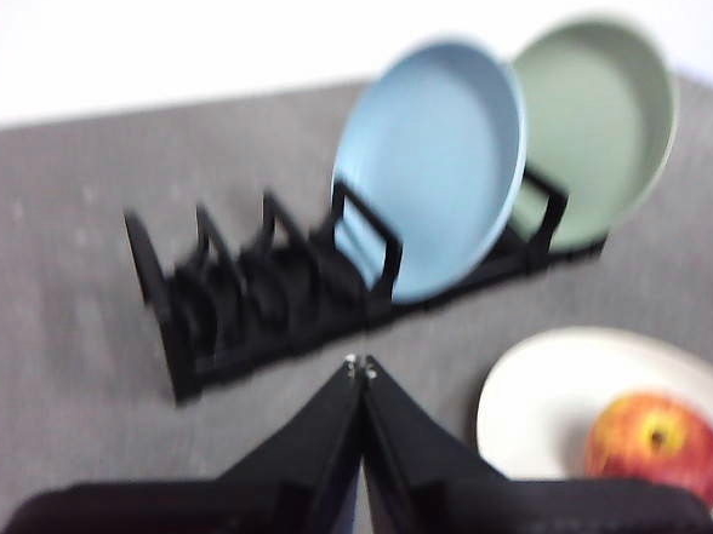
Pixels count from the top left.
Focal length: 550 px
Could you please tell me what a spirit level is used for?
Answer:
A spirit level is used to check whether a surface is perfectly horizontal or vertical.
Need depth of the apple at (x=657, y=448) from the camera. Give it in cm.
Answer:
29.4 centimetres.
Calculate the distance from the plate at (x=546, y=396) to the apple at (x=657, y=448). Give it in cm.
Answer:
9.6 centimetres.
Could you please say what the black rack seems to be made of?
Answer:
The black rack seems to be made of plastic.
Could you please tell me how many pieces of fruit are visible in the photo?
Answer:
There is one piece of fruit visible.
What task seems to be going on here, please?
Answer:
Handling dishes at a drying rack
